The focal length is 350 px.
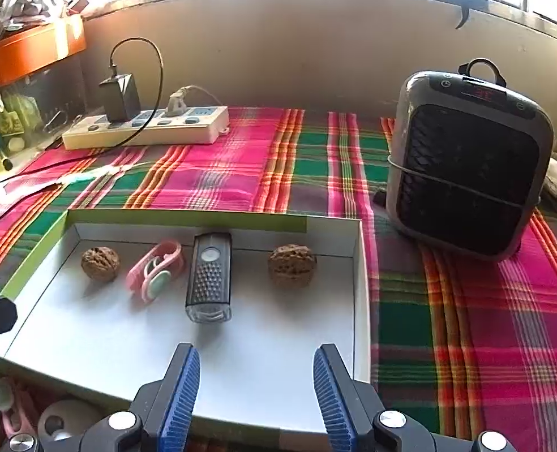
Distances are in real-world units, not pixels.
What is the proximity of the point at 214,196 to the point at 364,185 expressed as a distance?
5.78 inches

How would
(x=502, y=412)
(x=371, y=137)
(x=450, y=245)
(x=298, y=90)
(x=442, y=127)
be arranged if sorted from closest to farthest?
1. (x=502, y=412)
2. (x=442, y=127)
3. (x=450, y=245)
4. (x=371, y=137)
5. (x=298, y=90)

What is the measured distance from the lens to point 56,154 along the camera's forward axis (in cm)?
45.9

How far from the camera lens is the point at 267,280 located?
23.6 centimetres

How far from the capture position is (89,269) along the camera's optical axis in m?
0.224

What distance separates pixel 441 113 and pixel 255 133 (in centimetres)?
28.1

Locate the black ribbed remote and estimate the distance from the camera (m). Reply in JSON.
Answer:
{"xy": [208, 276], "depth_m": 0.210}

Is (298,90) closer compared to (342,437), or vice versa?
(342,437)

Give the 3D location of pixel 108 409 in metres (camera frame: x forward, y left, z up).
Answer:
(0.145, 0.087, -0.093)

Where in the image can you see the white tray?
(360,294)

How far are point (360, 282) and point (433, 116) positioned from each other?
119 millimetres

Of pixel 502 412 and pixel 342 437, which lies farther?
pixel 502 412

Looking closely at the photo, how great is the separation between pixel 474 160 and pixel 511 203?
39mm

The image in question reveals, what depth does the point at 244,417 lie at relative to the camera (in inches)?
6.32

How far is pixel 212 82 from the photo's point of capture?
22.62 inches

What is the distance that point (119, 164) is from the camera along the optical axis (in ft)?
1.303

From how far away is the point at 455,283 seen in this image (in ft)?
0.761

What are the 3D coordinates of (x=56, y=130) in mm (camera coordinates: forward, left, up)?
(542, 409, 192)

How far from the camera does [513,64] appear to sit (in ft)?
1.399
